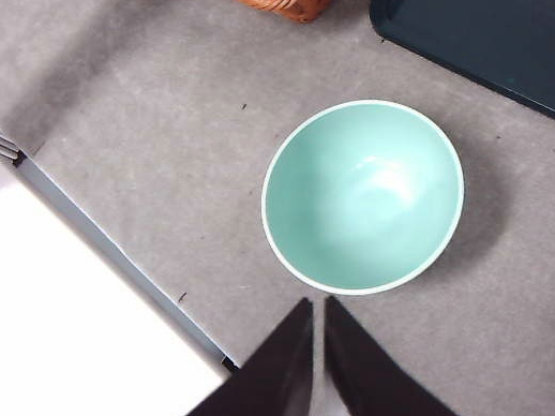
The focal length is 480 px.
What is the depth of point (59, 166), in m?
0.441
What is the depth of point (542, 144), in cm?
31.0
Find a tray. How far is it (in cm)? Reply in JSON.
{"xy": [533, 26], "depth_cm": 33.4}
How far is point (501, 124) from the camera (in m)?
0.323
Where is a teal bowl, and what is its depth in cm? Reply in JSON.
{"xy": [364, 196], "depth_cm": 33.7}
